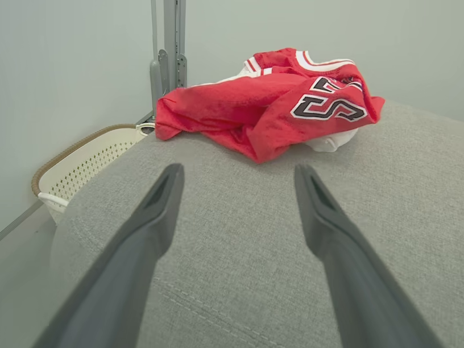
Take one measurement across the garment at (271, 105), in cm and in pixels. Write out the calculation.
Physical size ~ 23.1 cm
Edges: (155, 124), (369, 90)
Size in the image = sqrt((369 - 155)**2 + (124 - 90)**2) = 217 px
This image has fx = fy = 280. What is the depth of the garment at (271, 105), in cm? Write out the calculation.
Distance from the camera = focal length * physical size / size in the image = 280 * 23.1 / 217 = 29.8 cm
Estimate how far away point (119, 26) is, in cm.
67.4
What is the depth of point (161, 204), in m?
0.085
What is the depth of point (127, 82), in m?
0.767
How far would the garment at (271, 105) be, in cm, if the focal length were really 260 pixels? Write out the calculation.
Distance from the camera = focal length * physical size / size in the image = 260 * 23.1 / 217 = 27.7 cm
